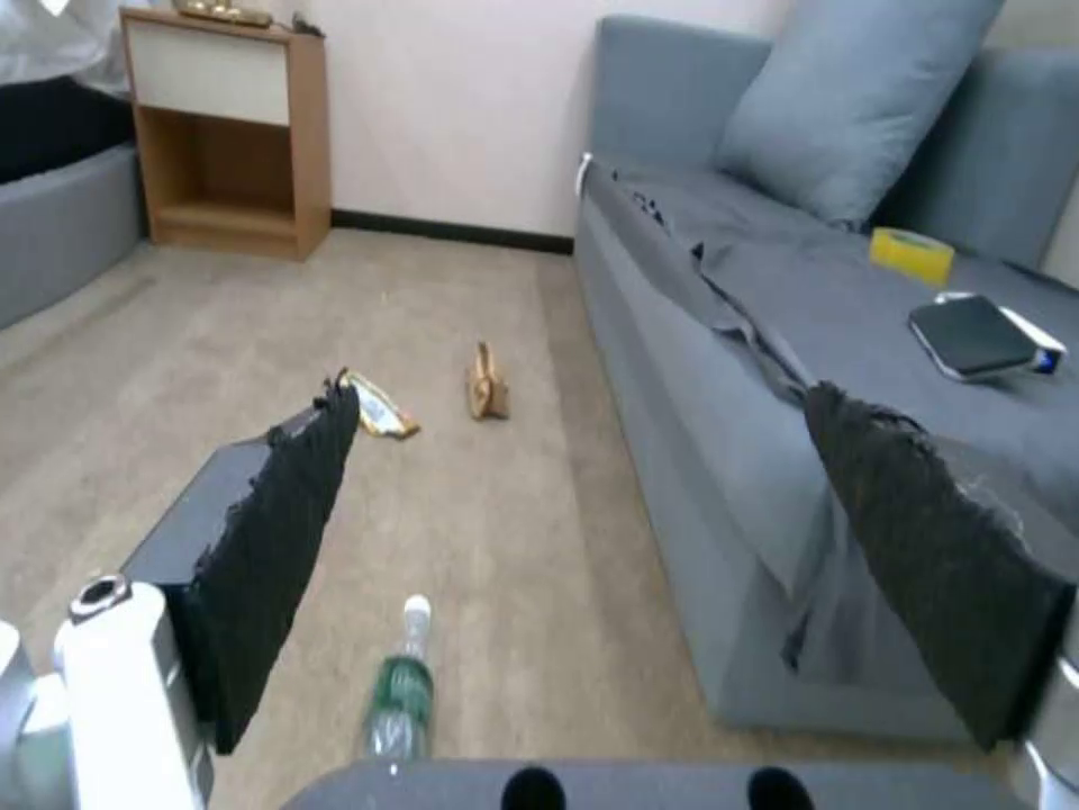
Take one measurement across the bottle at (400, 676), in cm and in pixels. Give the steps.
True span ≈ 5.5 cm
Endpoints: (377, 675), (433, 679)
Apparent span = sqrt((433 - 377)^2 + (679 - 675)^2) = 56 px
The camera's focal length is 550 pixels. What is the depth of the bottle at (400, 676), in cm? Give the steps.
Distance from the camera = focal length * true span / apparent span = 550 * 5.5 / 56 = 54.0 cm
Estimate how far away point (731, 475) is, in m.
0.554
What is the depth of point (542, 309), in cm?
151.9
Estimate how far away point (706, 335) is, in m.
0.649
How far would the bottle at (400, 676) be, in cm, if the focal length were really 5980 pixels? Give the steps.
Distance from the camera = focal length * true span / apparent span = 5980 * 5.5 / 56 = 587.3 cm
